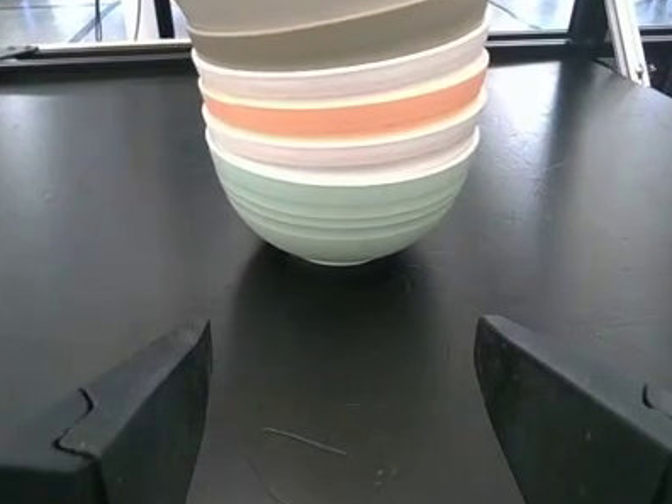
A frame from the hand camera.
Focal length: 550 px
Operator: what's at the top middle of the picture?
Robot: a stack of bowls
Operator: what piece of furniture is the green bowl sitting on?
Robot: table
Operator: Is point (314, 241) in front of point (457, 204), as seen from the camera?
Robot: yep
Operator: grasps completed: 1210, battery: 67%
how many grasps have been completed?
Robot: 1210 grasps
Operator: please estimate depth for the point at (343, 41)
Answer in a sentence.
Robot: From the lens, the point at (343, 41) is about 20.7cm away.
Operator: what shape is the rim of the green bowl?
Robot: round
